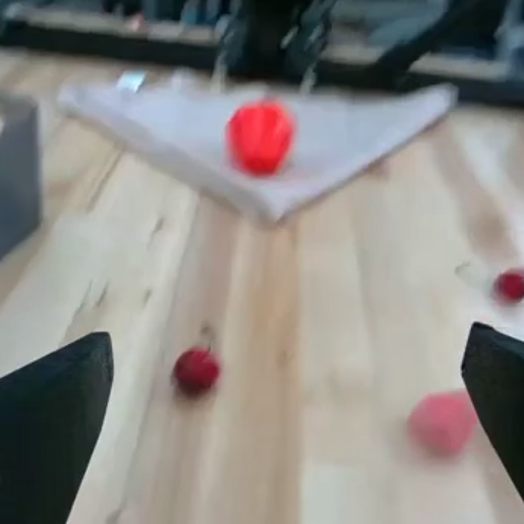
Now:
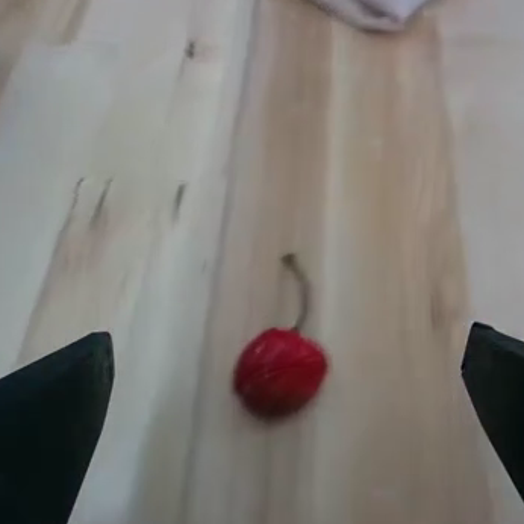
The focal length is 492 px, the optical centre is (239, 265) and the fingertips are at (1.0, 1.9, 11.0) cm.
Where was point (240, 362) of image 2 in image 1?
[177, 365]
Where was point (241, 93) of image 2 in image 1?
[186, 249]
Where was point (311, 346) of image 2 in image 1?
[215, 359]
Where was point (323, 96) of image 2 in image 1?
[231, 254]
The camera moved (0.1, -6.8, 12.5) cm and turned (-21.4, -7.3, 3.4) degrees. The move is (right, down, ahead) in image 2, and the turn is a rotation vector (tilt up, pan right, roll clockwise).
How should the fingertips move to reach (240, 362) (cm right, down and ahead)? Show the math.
In image 1: (177, 365)
Lens distortion: small
Corrected for the turn = (177, 365) rotated by (21.4, 7.3, -3.4) degrees = (241, 180)
Shift in y = 180 − 362 = -182 px
Pixels from centre = 180 − 265 = -85 px
Depth = (focal length × move down − pixels from centre × move ahead) ÷ shift = (492 × (-6.8) − (-85) × 12.5) ÷ (-182) = (-3345.6 − (-1062.5)) ÷ (-182) = -2283.1 ÷ (-182) = 12.5 cm
Right of the camera = (x − centre x) × depth ÷ focal length = (240 − 239) × 12.5 ÷ 492 = 0.0 cm
Down from the camera = (y − centre y) × depth ÷ focal length = (362 − 265) × 12.5 ÷ 492 = 2.5 cm
Offset = (right, down, depth) − fingertips = (0.0, 2.5, 12.5) − (1.0, 1.9, 11.0) = (-1.0, 0.6, 1.5) cm
Is that point where the fingertips would close? maybe
